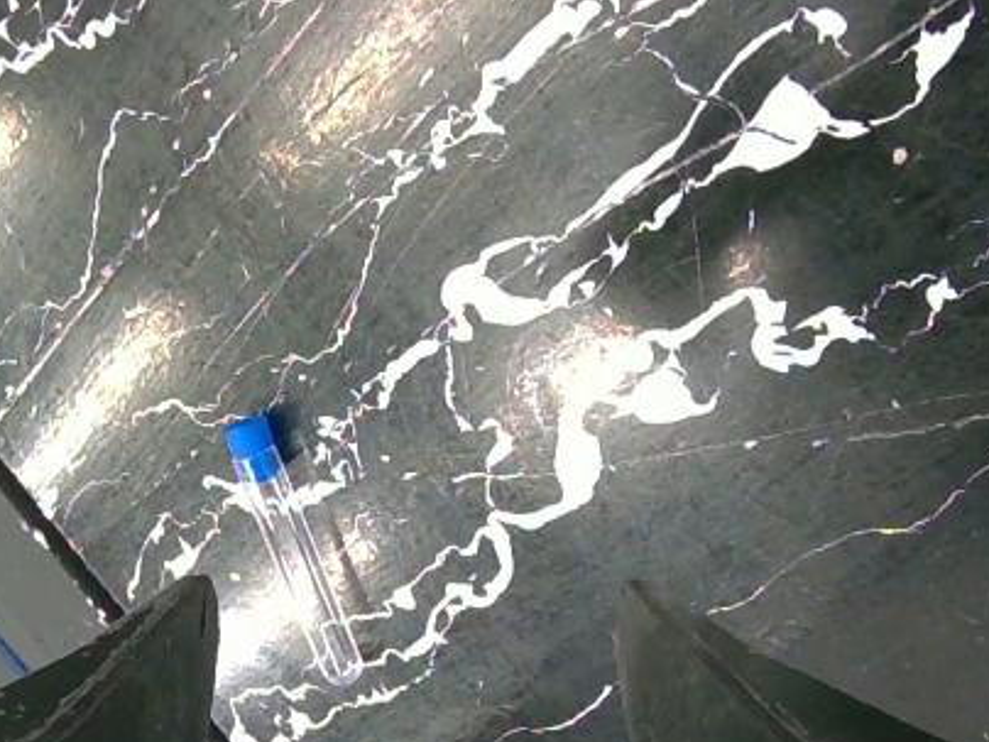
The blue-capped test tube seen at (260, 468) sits 13.0 cm from the gripper's fingertips.
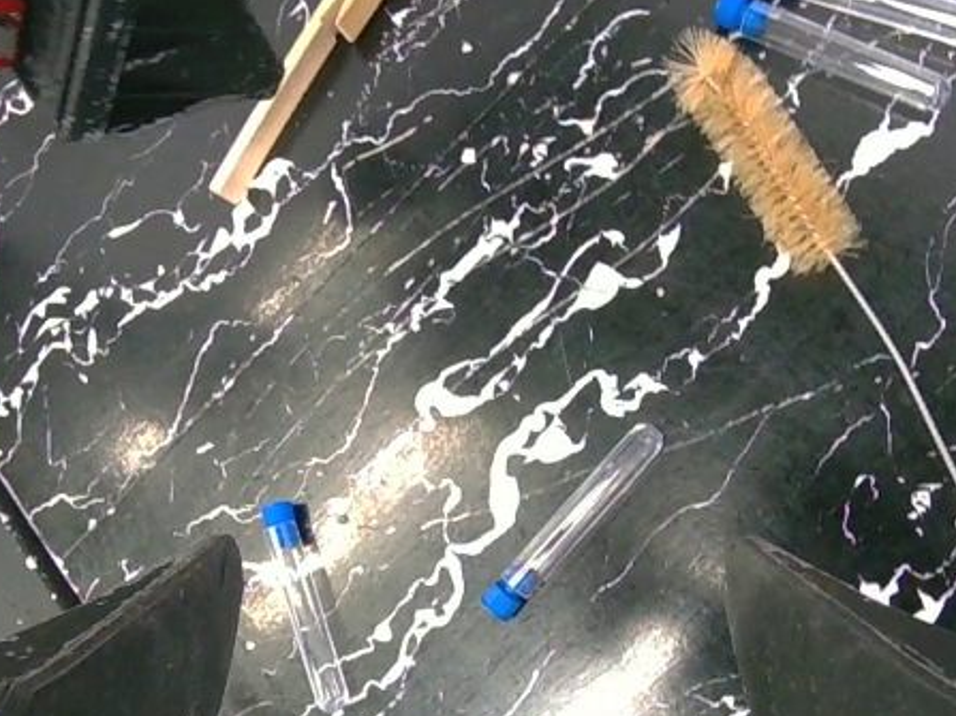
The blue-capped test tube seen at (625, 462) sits 15.9 cm from the gripper's fingertips.
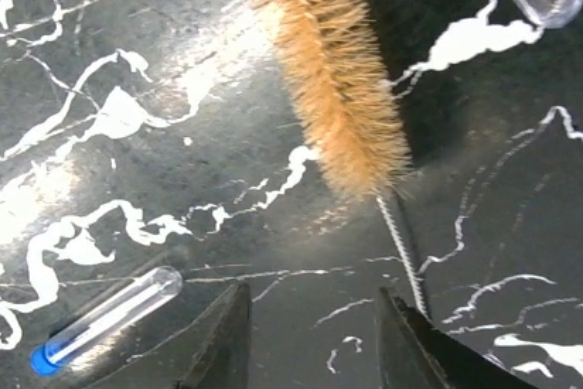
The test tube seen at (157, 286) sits 7.9 cm from the gripper's fingertips.
